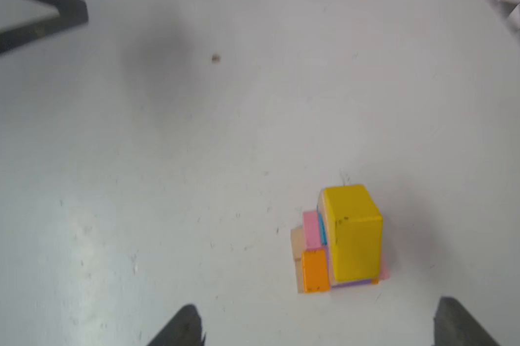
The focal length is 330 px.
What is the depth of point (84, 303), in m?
0.27
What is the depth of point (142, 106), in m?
0.34
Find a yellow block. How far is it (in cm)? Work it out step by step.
Pixel: (349, 212)
Opposite edges: (327, 238), (382, 226)
Span in pixels = √((382 − 327)² + (238 − 226)²) = 56 px
Physical span ≈ 3.3 cm
Distance from the camera = focal length × physical span / span in pixels = 330 × 3.3 / 56 = 19.4 cm
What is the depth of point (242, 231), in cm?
30.0
